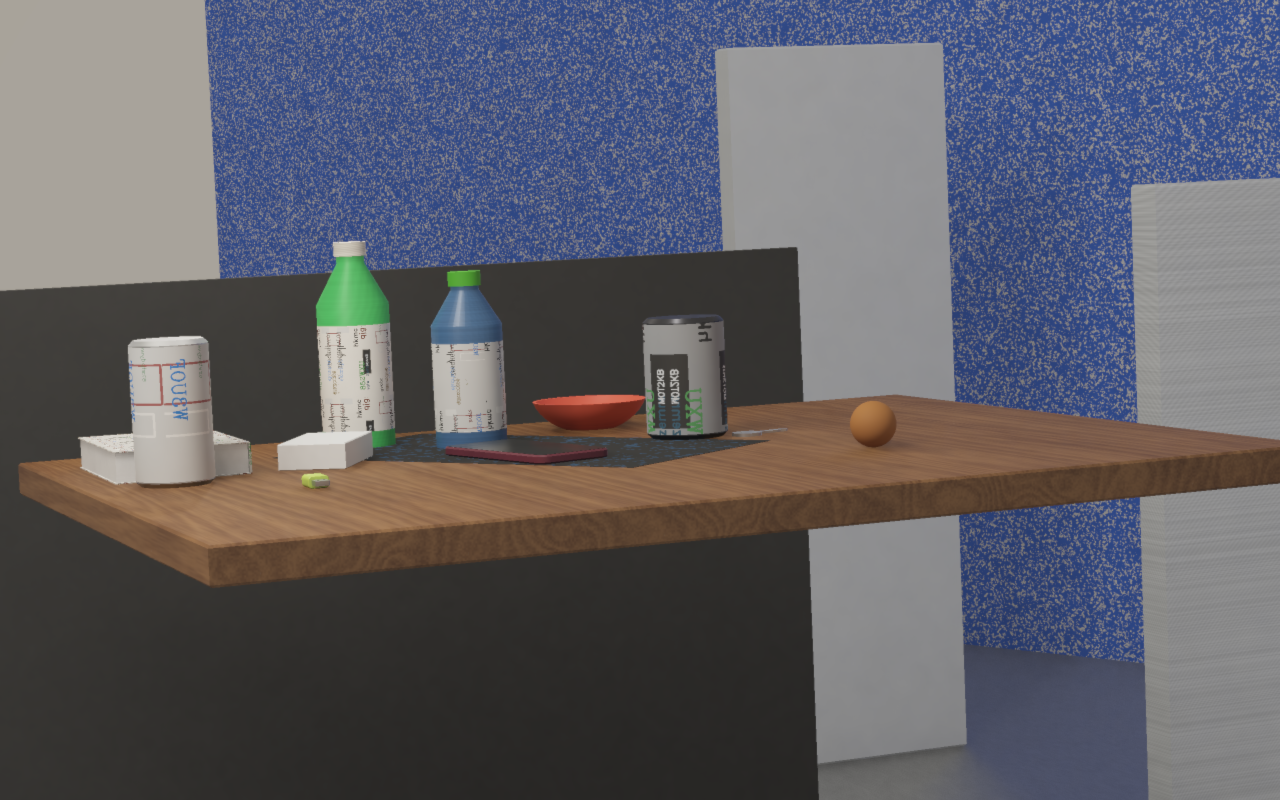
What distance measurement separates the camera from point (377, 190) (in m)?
7.361

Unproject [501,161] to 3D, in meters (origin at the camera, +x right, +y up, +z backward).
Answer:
(-0.348, 0.599, -7.023)

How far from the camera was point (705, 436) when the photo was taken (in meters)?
2.535

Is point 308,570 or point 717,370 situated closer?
point 308,570

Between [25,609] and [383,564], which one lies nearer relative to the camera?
[383,564]

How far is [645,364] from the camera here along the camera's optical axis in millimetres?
2553

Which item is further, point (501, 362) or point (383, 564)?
point (501, 362)

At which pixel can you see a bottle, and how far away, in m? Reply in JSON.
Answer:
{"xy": [355, 350], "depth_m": 2.581}

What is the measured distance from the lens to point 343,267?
8.511ft

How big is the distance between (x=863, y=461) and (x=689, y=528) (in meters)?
0.273

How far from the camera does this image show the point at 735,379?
10.305ft

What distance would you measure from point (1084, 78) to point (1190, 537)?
1923 mm

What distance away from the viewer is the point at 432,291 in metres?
2.998

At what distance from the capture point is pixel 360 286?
2587 mm

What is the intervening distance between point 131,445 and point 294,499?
285mm

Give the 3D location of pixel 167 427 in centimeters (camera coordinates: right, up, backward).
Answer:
(-38.9, -2.3, -230.3)

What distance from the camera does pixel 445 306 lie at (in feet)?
8.360

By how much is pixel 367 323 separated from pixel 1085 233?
11.340ft
